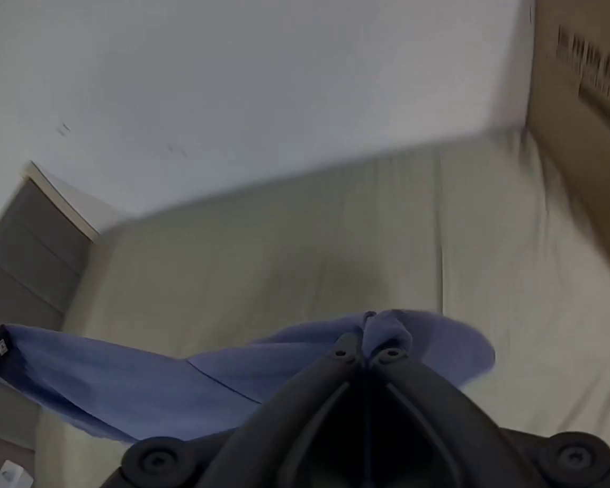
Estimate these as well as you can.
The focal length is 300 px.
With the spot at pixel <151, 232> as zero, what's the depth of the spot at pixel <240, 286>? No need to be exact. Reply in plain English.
Close to -0.24 m.
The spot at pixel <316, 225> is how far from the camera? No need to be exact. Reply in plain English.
It's about 0.63 m away.
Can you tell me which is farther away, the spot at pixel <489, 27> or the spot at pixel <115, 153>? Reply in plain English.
the spot at pixel <115, 153>
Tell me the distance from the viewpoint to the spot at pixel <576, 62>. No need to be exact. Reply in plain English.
0.32 m.
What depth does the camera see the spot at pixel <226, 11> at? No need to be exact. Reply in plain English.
0.46 m.
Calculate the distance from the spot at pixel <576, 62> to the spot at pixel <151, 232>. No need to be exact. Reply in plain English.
About 1.13 m.
